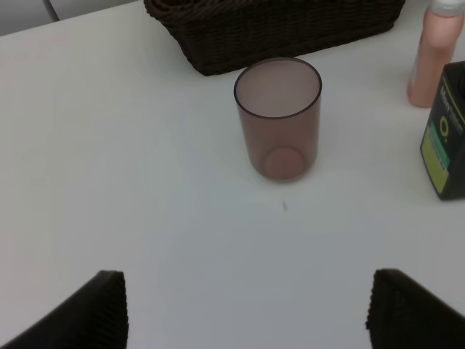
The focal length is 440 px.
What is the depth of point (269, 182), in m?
0.40
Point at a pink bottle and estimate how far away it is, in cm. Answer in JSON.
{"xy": [443, 22], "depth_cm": 35.6}
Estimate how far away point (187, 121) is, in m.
0.45
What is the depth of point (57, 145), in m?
0.45
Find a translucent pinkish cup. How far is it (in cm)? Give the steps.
Location: (278, 90)
Edges: (277, 58), (277, 180)
Span in the image = 180 − 58 = 122 px
Physical span ≈ 10.3 cm
Distance from the camera = focal length × physical span / span in the image = 440 × 10.3 / 122 = 37.1 cm
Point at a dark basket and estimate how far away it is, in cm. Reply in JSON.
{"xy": [223, 35], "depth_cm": 43.7}
